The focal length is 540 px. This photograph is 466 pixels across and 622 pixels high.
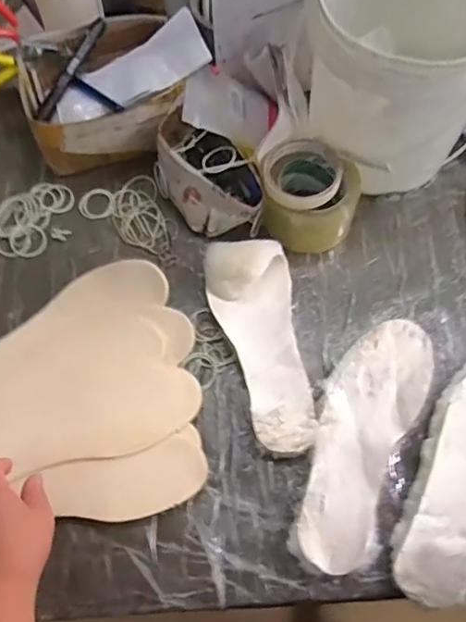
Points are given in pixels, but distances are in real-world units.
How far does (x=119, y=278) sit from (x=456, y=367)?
38.1 cm

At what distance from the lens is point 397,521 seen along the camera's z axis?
0.512 metres

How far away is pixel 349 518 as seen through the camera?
0.501 meters

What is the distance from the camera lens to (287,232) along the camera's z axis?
64.9cm

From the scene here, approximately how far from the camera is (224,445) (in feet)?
1.832

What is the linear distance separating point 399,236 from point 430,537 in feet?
1.145

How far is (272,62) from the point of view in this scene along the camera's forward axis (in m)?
0.669

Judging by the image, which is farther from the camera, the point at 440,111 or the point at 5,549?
the point at 440,111

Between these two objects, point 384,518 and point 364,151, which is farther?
point 364,151

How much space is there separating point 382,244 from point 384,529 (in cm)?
33.1

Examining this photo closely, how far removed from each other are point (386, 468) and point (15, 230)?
51.2 cm

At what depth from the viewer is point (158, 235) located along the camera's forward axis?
67.4 centimetres

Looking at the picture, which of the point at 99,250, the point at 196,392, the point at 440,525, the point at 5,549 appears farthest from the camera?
the point at 99,250

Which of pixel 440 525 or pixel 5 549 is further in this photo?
pixel 440 525

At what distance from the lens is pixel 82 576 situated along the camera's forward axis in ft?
1.612

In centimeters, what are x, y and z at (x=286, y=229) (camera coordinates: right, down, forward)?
(6.1, -9.2, 64.5)

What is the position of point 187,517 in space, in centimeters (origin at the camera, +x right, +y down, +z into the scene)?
(-4.5, 20.5, 51.7)

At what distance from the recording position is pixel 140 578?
0.494 metres

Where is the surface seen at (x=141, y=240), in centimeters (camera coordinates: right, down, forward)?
(-11.0, -8.3, 66.9)

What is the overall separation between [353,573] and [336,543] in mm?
31

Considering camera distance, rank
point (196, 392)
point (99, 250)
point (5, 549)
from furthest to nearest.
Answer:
point (99, 250)
point (196, 392)
point (5, 549)

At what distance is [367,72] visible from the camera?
54.8cm

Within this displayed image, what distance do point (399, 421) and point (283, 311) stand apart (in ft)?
0.564
